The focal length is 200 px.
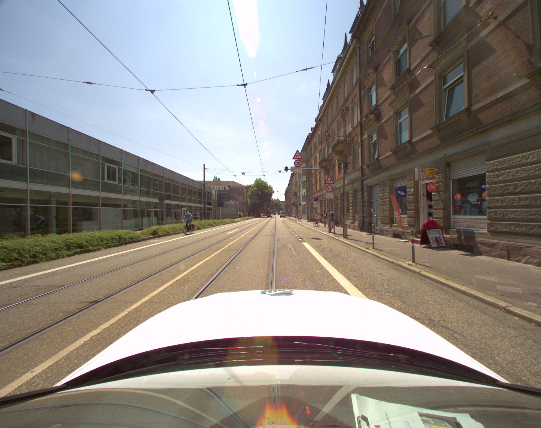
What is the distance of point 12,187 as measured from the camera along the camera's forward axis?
10135mm

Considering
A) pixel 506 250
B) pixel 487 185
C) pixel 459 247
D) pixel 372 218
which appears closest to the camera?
pixel 506 250

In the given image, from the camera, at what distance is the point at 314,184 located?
112ft

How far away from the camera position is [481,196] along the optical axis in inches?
267

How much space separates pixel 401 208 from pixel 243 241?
904 centimetres

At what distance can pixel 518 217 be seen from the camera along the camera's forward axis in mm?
5495

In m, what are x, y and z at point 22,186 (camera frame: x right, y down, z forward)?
(-13.11, -1.36, 10.54)

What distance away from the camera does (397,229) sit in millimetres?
11015

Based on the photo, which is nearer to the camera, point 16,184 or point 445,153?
point 445,153

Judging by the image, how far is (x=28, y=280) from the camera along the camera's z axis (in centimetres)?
493

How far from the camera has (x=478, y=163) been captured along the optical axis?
6825mm

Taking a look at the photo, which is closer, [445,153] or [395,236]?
[445,153]

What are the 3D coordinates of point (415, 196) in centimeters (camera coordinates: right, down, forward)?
(670, -74, 960)

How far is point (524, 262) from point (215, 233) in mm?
15823

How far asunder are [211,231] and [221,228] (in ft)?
10.0

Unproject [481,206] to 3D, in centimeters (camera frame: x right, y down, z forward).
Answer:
(707, -20, 691)

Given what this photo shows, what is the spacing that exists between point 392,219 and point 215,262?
10.2 meters

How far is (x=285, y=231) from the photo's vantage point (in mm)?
18128

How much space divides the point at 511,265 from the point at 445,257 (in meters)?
1.36

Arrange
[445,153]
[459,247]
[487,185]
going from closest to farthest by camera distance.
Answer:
1. [487,185]
2. [459,247]
3. [445,153]

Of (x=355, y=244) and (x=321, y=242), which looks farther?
(x=321, y=242)

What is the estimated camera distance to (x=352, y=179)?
1716 cm

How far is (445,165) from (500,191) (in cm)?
231
